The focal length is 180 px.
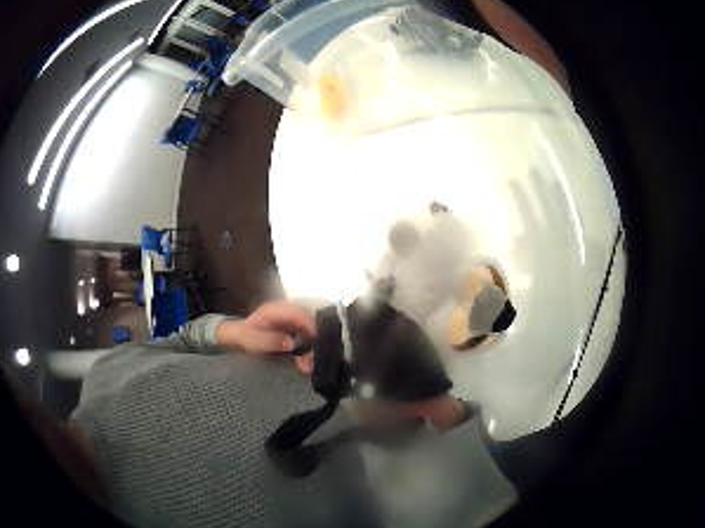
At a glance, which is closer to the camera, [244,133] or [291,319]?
[291,319]

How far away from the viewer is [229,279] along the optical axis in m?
1.68

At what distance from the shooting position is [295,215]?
0.849 feet

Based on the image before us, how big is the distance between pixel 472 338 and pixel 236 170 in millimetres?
2336

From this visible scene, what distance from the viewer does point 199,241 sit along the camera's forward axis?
6.672 ft

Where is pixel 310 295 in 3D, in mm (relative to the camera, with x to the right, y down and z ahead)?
(-58, 45, 249)

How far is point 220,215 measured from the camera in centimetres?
176.7

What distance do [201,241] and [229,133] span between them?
161.3cm

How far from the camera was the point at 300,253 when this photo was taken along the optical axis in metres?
0.26

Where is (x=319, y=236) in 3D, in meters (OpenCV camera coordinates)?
(-0.044, -0.037, 0.244)

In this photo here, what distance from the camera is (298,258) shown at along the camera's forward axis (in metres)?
0.26

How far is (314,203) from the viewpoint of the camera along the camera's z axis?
0.25 metres

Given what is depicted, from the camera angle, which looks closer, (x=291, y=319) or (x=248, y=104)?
(x=291, y=319)

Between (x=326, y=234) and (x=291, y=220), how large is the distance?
68 millimetres

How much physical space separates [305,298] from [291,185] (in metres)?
0.18

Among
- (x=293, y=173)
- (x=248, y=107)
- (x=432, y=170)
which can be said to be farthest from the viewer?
(x=248, y=107)

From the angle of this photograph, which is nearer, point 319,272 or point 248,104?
point 319,272

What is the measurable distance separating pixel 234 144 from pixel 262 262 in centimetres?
165.6

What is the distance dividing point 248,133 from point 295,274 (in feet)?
7.55

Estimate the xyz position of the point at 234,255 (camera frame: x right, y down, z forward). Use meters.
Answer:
(-1.214, -0.080, 1.642)

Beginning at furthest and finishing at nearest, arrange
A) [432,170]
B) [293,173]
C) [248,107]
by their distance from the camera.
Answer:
1. [248,107]
2. [293,173]
3. [432,170]

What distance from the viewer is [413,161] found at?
195 millimetres

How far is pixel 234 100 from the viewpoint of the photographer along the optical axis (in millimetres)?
1751
